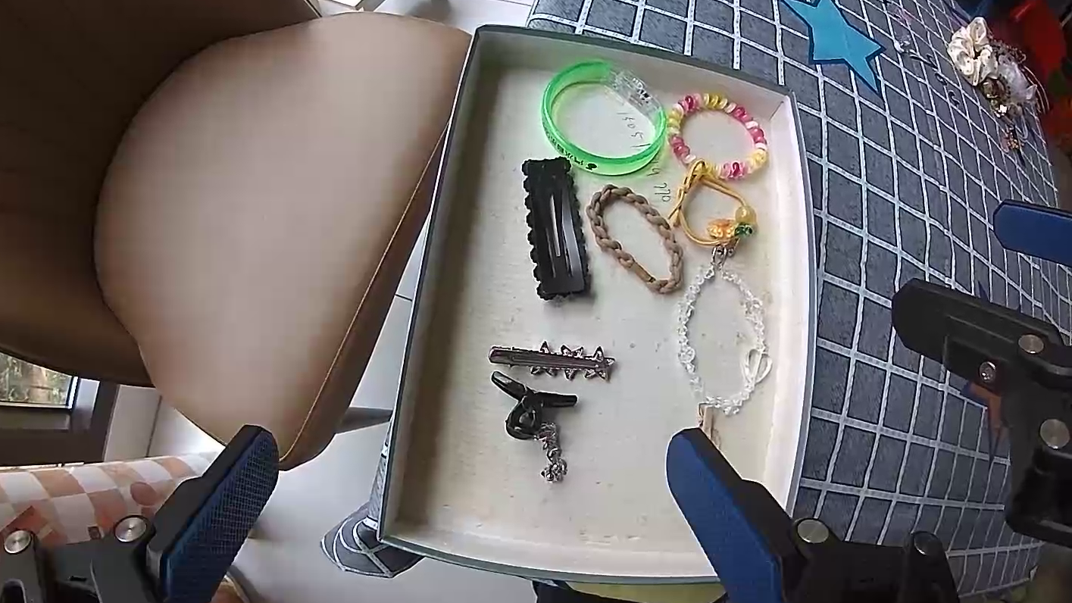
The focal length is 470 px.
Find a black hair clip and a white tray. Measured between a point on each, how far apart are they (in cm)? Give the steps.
Black hair clip: at (556, 234), depth ≈ 17.6 cm
White tray: at (467, 494), depth ≈ 16.5 cm
Offset in the image plane ≈ 10.4 cm
Depth offset = 17.6 − 16.5 = 1.1 cm
Total distance = √(offset in the image plane² + depth offset²) = √(10.4² + 1.1²) = 10.5 cm
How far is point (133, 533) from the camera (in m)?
0.064
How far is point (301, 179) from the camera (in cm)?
34.6
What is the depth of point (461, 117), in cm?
19.5
